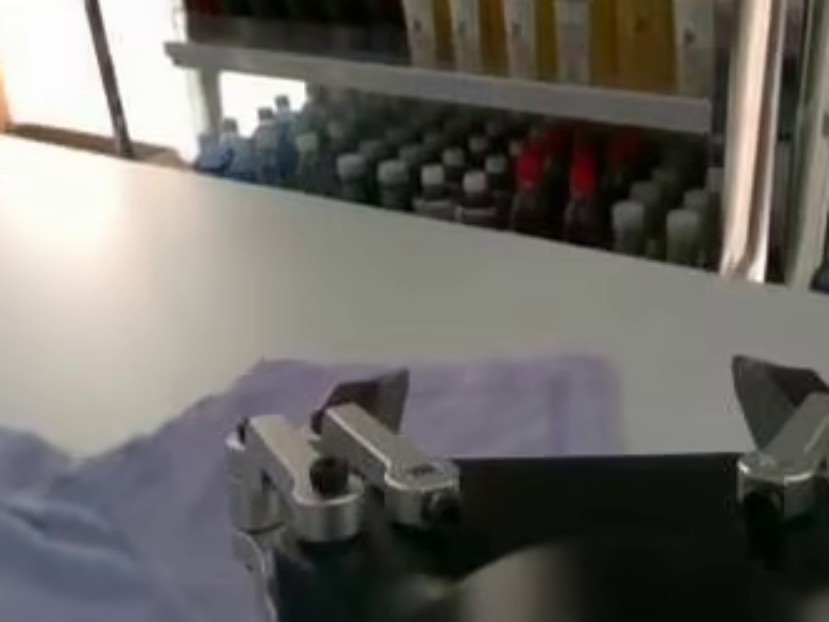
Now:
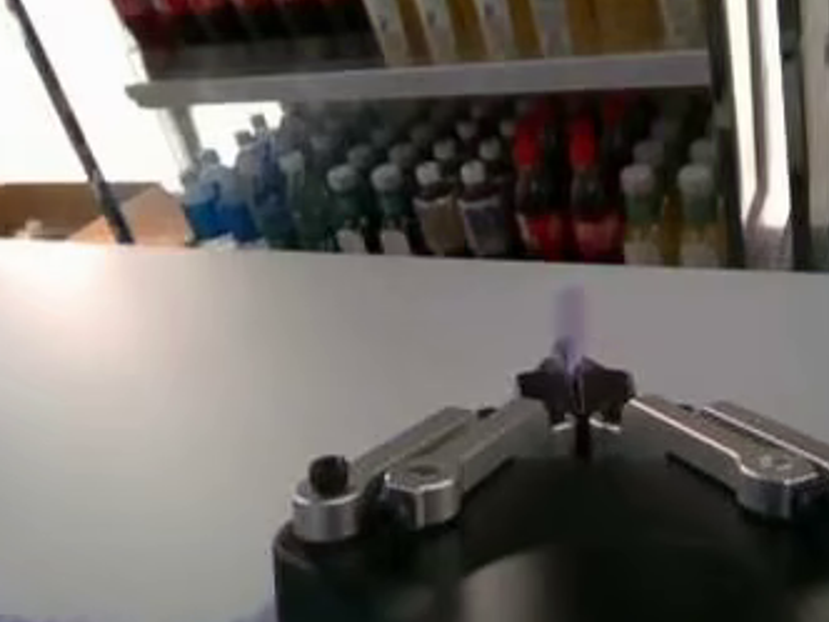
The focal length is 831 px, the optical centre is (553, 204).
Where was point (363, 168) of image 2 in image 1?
[372, 160]
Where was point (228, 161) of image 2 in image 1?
[246, 132]
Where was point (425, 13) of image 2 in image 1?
[457, 22]
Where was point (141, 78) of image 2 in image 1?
[180, 37]
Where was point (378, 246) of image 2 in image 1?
hidden
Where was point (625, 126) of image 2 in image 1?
[627, 166]
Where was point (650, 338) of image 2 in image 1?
[587, 314]
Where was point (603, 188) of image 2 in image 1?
[595, 217]
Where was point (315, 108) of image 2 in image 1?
[338, 96]
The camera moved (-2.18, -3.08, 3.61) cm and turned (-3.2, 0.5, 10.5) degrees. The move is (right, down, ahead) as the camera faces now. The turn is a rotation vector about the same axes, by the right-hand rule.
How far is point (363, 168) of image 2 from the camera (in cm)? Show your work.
Same point in image 1: (372, 160)
Lens distortion: small
With the camera's turn undone = (372, 160) rotated by (3.2, -0.5, -10.5) degrees = (355, 148)
Shift in y = 148 − 168 = -20 px
Pixels from centre = 148 − 204 = -56 px
Depth = (focal length × move down − pixels from centre × move ahead) ÷ shift = (831 × (-3.08) − (-56) × 3.61) ÷ (-20) = (-2559.48 − (-202.16)) ÷ (-20) = -2357.32 ÷ (-20) = 117.9 cm
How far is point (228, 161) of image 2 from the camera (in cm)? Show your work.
Same point in image 1: (246, 132)
Lens distortion: small
With the camera's turn undone = (246, 132) rotated by (3.2, -0.5, -10.5) degrees = (224, 143)
Shift in y = 143 − 161 = -18 px
Pixels from centre = 143 − 204 = -61 px
Depth = (focal length × move down − pixels from centre × move ahead) ÷ shift = (831 × (-3.08) − (-61) × 3.61) ÷ (-18) = (-2559.48 − (-220.21)) ÷ (-18) = -2339.27 ÷ (-18) = 130.0 cm
